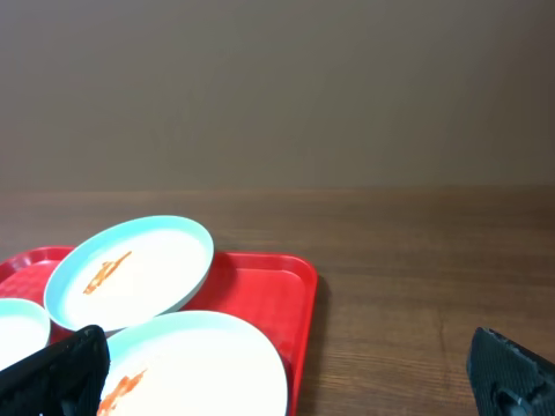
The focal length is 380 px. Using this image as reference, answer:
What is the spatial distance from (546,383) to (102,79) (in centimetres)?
67.4

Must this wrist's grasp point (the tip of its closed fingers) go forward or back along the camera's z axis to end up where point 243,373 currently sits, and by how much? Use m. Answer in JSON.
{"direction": "forward", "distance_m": 0.208}

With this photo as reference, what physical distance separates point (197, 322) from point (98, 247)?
0.203 meters

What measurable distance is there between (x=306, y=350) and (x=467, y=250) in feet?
0.772

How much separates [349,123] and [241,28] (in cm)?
20.6

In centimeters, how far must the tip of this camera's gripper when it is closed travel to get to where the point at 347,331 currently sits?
26.9

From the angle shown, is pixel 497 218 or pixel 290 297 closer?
pixel 290 297

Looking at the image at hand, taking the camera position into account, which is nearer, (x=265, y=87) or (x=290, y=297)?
(x=290, y=297)

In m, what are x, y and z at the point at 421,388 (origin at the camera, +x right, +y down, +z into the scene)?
(0.110, 0.139, 0.283)

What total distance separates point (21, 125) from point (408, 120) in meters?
0.661

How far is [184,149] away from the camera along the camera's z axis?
0.636 meters

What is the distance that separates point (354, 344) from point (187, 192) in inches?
17.10

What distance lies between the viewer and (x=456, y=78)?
1.652ft

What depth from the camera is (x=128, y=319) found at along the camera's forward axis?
0.378m

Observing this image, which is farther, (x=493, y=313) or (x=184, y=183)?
(x=184, y=183)

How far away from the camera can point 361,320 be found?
0.352 meters

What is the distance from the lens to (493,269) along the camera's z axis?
0.396 meters

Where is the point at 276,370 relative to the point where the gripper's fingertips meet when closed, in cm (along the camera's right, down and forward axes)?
(-0.3, 9.1, 19.5)

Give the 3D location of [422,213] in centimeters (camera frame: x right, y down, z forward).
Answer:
(20.4, 0.7, 51.9)

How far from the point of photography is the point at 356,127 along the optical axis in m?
0.562

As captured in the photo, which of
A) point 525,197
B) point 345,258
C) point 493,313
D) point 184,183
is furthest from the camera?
point 184,183

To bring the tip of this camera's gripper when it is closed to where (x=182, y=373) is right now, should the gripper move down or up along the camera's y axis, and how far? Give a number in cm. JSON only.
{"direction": "down", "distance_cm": 10.4}

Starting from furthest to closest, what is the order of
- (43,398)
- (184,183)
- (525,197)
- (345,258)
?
1. (184,183)
2. (525,197)
3. (345,258)
4. (43,398)

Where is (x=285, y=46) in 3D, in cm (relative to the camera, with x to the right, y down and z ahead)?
(1.1, -22.8, 52.8)

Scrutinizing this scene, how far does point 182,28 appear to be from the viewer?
1.781ft

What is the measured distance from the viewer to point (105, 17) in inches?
21.92

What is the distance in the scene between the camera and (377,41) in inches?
19.75
